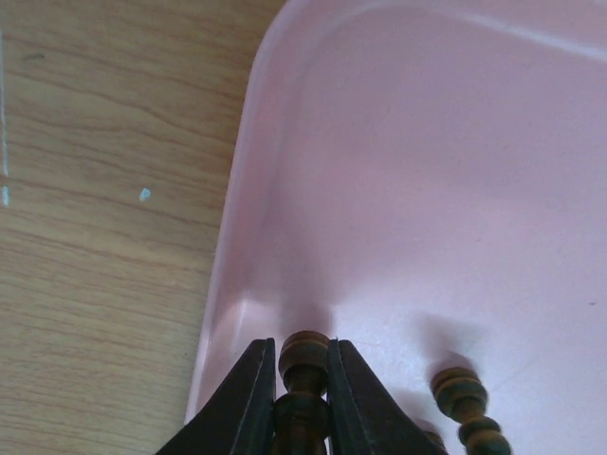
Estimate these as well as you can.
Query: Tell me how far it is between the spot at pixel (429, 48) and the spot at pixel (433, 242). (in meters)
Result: 0.049 meters
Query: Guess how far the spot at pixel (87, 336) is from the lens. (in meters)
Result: 0.119 meters
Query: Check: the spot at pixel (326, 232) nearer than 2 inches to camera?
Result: No
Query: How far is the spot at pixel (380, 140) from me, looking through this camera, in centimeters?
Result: 9.4 centimeters
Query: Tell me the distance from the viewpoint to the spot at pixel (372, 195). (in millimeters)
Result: 99 millimeters
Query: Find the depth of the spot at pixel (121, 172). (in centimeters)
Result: 10.1 centimeters
